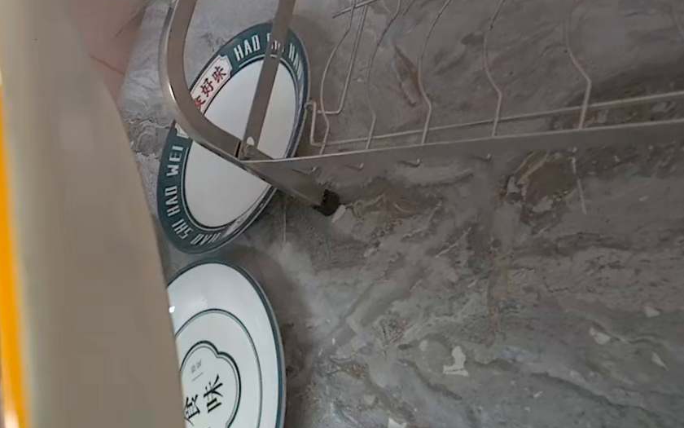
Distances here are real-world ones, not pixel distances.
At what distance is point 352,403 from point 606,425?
122 mm

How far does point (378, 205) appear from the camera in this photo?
374mm

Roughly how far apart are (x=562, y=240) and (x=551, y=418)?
73 mm

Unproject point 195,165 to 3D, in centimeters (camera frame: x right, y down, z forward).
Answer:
(-14.5, -4.5, 53.0)

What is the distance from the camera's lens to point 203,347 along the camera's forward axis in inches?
17.04

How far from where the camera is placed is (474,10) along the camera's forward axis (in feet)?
1.216

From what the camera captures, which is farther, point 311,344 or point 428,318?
point 311,344

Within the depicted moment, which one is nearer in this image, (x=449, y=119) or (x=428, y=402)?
(x=428, y=402)

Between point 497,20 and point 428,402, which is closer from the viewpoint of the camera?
point 428,402

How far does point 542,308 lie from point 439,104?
12.8 cm

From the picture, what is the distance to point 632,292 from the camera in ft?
0.904

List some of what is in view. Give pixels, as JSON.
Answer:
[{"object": "black-starred plate", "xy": [77, 300]}]

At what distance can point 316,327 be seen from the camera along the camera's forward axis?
376mm

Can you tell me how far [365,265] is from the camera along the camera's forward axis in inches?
14.44

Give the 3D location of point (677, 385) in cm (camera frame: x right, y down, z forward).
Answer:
(11.4, 5.8, 25.8)

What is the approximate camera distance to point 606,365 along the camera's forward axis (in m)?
0.272

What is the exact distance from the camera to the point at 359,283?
364 mm

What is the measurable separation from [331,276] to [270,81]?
4.95 inches
